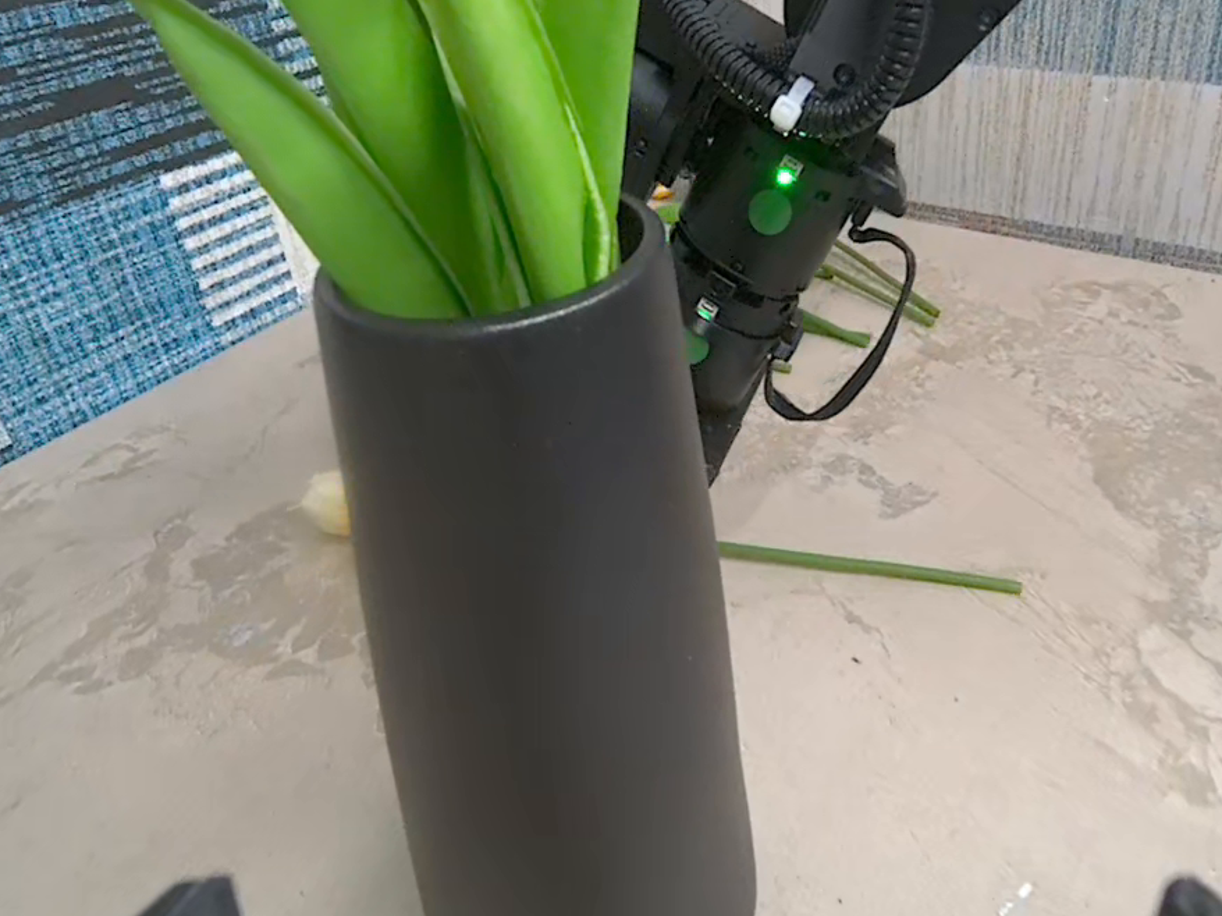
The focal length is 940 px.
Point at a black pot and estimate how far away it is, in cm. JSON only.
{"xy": [518, 429], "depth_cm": 16.9}
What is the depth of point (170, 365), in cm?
65.0
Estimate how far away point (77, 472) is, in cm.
52.8
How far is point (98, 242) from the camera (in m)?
0.596
